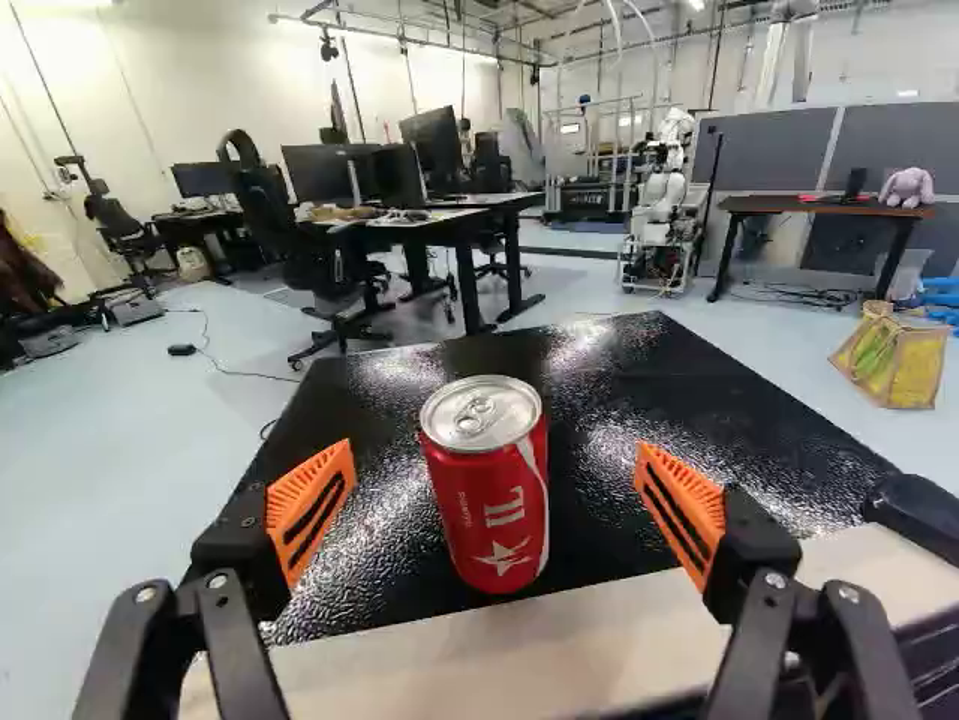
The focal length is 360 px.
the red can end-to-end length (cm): 11.5
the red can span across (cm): 5.2
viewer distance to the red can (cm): 15.3
